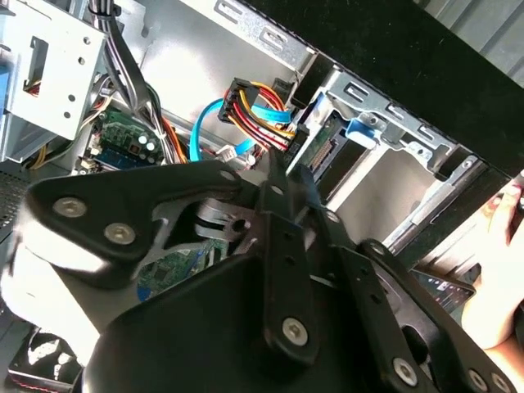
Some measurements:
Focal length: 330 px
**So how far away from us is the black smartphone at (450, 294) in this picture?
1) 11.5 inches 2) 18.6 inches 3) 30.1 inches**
2)

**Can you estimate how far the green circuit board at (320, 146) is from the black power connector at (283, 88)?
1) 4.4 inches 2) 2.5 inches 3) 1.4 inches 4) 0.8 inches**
1)

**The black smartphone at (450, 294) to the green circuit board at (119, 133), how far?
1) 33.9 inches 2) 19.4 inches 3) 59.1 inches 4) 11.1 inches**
2)

